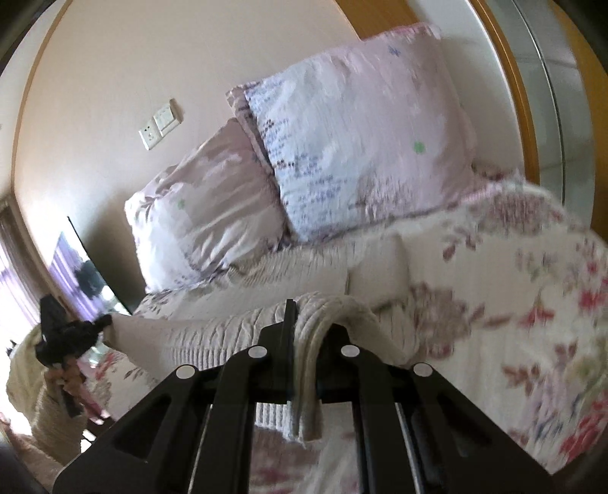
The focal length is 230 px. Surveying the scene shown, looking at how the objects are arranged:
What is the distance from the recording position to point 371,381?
6.4 cm

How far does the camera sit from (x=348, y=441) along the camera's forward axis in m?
0.145

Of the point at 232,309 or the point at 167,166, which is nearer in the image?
the point at 232,309

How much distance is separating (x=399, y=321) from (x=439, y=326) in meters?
0.047

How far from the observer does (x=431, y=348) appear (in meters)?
0.195

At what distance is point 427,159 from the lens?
353 millimetres

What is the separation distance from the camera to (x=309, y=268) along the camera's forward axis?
0.420m

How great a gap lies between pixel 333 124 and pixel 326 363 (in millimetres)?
409

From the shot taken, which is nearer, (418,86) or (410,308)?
(410,308)

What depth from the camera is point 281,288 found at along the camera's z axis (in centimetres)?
40.6

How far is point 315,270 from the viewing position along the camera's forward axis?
1.331 ft

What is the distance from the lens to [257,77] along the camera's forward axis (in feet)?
1.466

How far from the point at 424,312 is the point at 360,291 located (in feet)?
0.301

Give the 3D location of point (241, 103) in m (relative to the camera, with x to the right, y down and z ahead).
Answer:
(-0.146, -0.337, 0.466)

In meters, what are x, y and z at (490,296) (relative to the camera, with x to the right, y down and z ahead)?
(0.211, 0.056, 0.199)

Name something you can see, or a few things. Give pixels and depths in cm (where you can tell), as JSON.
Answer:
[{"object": "bedspread", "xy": [513, 303]}, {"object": "folded cream cloth", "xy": [380, 266], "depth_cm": 32.7}]

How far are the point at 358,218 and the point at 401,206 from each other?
89 mm

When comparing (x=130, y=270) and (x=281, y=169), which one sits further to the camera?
(x=130, y=270)
